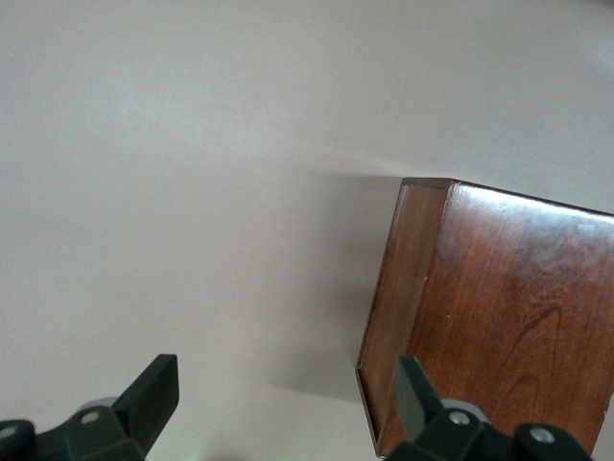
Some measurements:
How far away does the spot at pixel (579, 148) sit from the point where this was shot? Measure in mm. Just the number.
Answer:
603
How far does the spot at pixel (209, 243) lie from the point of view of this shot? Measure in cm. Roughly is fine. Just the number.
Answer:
62
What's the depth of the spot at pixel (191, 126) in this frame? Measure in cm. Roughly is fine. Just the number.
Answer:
59
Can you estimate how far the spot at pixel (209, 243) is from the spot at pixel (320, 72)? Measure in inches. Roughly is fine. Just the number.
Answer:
13
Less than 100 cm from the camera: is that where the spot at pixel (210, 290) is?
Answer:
Yes.
